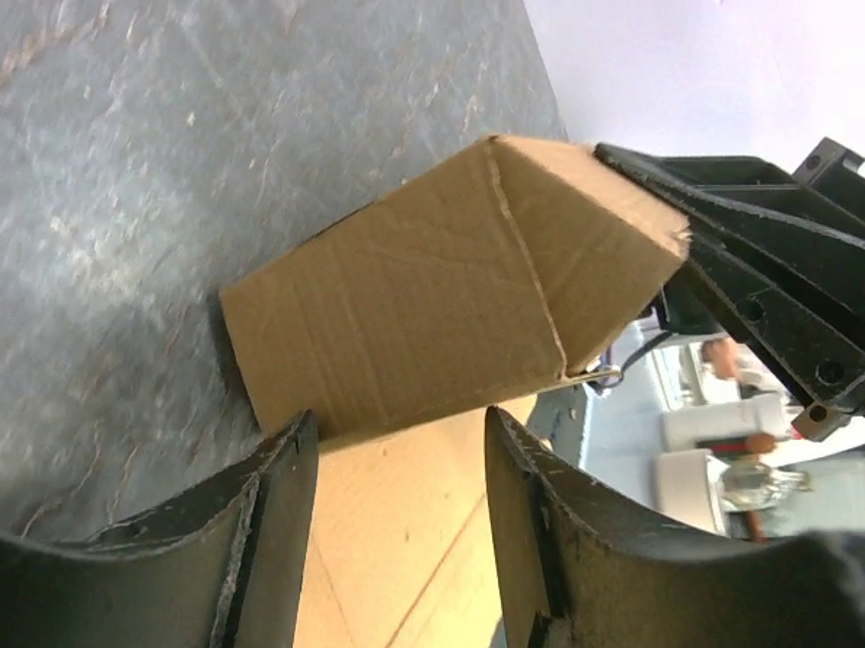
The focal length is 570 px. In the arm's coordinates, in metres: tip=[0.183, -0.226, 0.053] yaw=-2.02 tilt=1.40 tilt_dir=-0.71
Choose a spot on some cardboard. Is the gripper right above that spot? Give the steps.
Cardboard: at (475, 287)
Going straight down, the gripper lands at: (399, 425)
Error right in the image: about -0.018 m (measured parallel to the ground, though from here the point appears right of the landing spot)
Error up in the image: about 0.023 m
Image right, in the arm's axes = (cos(yaw), sin(yaw)) = (cos(-2.02), sin(-2.02)) = (-0.434, -0.901)
Image up, in the arm's axes = (-sin(yaw), cos(yaw)) = (0.901, -0.434)
Move = error right * image right + error up * image up = -0.018 * (-0.434, -0.901) + 0.023 * (0.901, -0.434) = (0.029, 0.006) m
New position = tip + move = (0.183, -0.226) + (0.029, 0.006) = (0.212, -0.220) m
Distance to move = sqrt(0.029^2 + 0.006^2) = 0.030 m
Lined up (within 0.02 m)? 0.030 >= 0.02, so no
